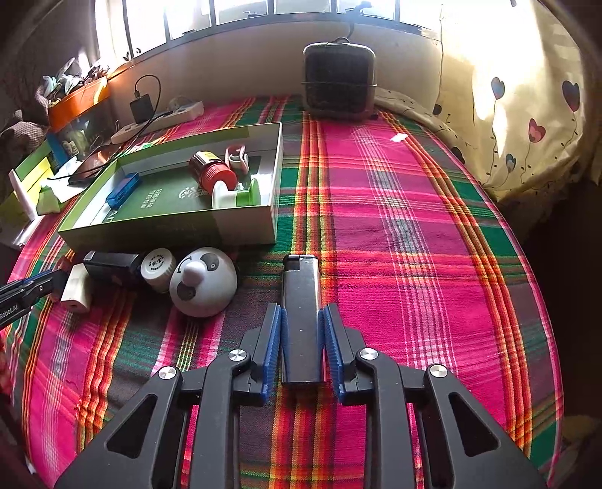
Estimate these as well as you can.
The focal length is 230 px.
The depth at the green box at 240,233 is 15.3 centimetres.
Of the two, the red-and-white clip at 237,158 and the dark lighter at 301,320, the farther is the red-and-white clip.
The straight-line distance between the dark lighter at 301,320 and the blue case at 123,190 is 25.3 centimetres.
Seen from the camera, the blue case at 123,190 lies at a depth of 20.8 centimetres.
A string stretched from the red-and-white clip at 237,158 to the green box at 240,233 would measure 10.9 centimetres.
distance from pixel 351,166 to pixel 372,310 is roughly 15.8 centimetres
